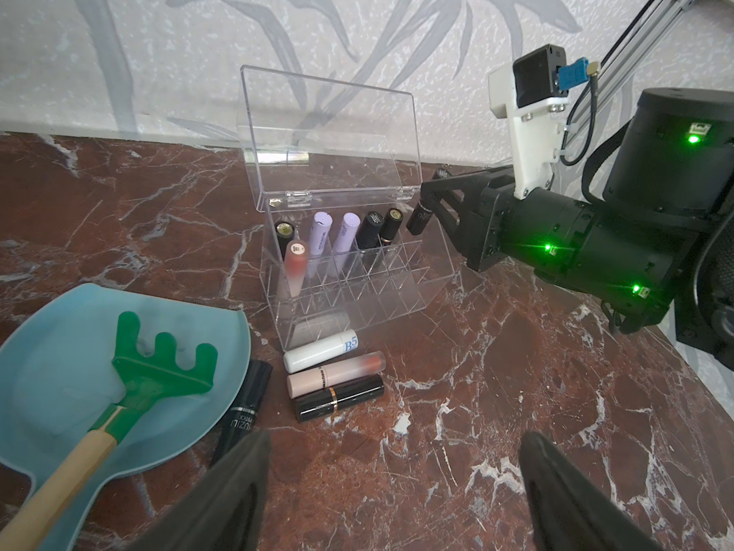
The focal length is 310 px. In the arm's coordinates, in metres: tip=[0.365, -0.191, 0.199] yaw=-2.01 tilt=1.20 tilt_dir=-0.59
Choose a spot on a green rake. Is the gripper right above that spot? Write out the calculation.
Green rake: at (159, 367)
Spot straight below the gripper: (298, 509)
Error right in the image ≈ -0.121 m
Error up in the image ≈ 0.077 m
Image right, in the arm's axes = (cos(yaw), sin(yaw)) = (cos(-2.01), sin(-2.01)) = (-0.425, -0.905)
Image up, in the arm's axes = (-sin(yaw), cos(yaw)) = (0.905, -0.425)
Move = error right · image right + error up · image up = -0.121 · (-0.425, -0.905) + 0.077 · (0.905, -0.425) = (0.121, 0.077) m
Target = tip + move = (0.365, -0.191) + (0.121, 0.077) = (0.486, -0.114) m
Distance to move = √(0.121² + 0.077²) = 0.143 m
Lined up (within 0.02 m)? 0.143 ≥ 0.02, so no
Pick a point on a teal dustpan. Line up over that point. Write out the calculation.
Teal dustpan: at (49, 362)
Spot straight below the gripper: (298, 509)
Error right in the image ≈ -0.190 m
Error up in the image ≈ 0.073 m
Image right, in the arm's axes = (cos(yaw), sin(yaw)) = (cos(-2.01), sin(-2.01)) = (-0.425, -0.905)
Image up, in the arm's axes = (-sin(yaw), cos(yaw)) = (0.905, -0.425)
Move = error right · image right + error up · image up = -0.190 · (-0.425, -0.905) + 0.073 · (0.905, -0.425) = (0.147, 0.141) m
Target = tip + move = (0.365, -0.191) + (0.147, 0.141) = (0.512, -0.050) m
Distance to move = √(0.147² + 0.141²) = 0.204 m
Lined up before the move (within 0.02 m)? 0.204 ≥ 0.02, so no
